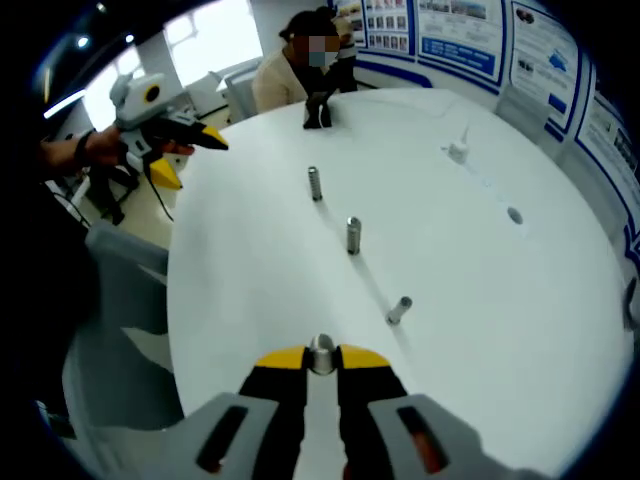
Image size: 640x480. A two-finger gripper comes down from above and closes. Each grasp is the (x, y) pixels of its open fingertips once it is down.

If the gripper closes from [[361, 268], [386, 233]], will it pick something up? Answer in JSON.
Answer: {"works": false, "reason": "misses"}

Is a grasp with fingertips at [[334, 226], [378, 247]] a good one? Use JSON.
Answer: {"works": true}

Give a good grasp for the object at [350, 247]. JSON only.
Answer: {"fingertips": [[334, 225], [375, 253]]}

